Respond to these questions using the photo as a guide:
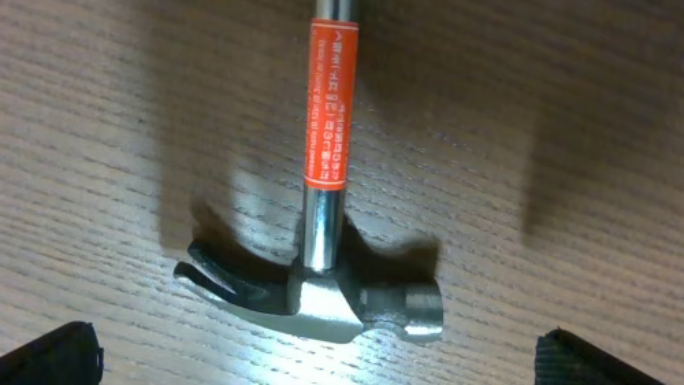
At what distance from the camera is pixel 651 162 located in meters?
0.111

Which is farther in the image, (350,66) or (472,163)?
(472,163)

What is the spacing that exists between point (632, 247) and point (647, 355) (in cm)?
3.6

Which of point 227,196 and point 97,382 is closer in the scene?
point 97,382

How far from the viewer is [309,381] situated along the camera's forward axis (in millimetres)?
135

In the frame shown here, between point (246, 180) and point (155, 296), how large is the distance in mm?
46

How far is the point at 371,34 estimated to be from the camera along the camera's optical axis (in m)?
0.101

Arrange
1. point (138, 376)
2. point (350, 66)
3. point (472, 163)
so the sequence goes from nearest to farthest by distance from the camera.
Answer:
point (350, 66) < point (472, 163) < point (138, 376)

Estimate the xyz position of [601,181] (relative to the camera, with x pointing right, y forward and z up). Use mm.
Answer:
(64, 113, 3)

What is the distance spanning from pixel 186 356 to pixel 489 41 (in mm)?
120

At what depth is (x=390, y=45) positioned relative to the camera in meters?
0.102

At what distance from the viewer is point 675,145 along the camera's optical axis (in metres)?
0.110

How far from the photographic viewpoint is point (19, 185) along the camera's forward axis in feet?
0.373

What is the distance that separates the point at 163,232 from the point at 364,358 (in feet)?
0.225

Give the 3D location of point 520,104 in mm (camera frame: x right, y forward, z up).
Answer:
(42, 107, 21)

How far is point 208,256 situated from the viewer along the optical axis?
0.119 metres

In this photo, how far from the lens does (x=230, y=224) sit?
0.386ft

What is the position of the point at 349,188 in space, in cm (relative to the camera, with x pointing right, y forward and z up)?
(0.2, 11.4, 0.1)

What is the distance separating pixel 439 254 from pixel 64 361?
0.089 metres

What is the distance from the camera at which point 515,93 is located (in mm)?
106

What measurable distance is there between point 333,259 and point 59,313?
0.087 metres

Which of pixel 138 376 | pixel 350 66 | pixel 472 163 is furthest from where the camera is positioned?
pixel 138 376
